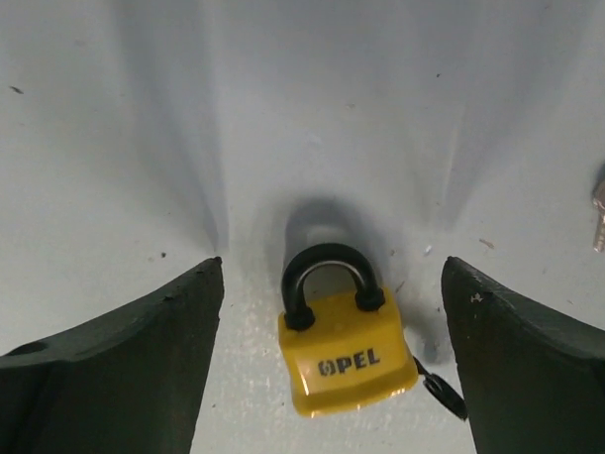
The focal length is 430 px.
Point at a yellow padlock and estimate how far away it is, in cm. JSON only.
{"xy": [352, 365], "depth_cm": 15.0}
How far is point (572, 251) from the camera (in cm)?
16.6
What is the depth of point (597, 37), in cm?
12.5
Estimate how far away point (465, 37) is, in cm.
12.3
